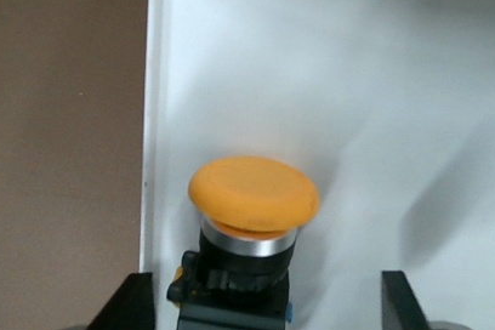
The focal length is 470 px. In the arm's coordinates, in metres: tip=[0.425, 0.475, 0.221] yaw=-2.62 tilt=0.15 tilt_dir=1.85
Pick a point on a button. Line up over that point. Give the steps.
Button: at (243, 273)
Spot straight below the gripper: (266, 286)
Error right in the image ≈ -0.005 m
Error up in the image ≈ 0.020 m
Image right, in the arm's axes = (cos(yaw), sin(yaw)) = (cos(-2.62), sin(-2.62)) = (-0.867, -0.498)
Image up, in the arm's axes = (-sin(yaw), cos(yaw)) = (0.498, -0.867)
Move = error right × image right + error up × image up = -0.005 × (-0.867, -0.498) + 0.020 × (0.498, -0.867) = (0.014, -0.015) m
New position = tip + move = (0.425, 0.475) + (0.014, -0.015) = (0.439, 0.460) m
Distance to move = √(0.014² + (-0.015)²) = 0.021 m
Already lined up (within 0.02 m)? 0.021 ≥ 0.02, so no
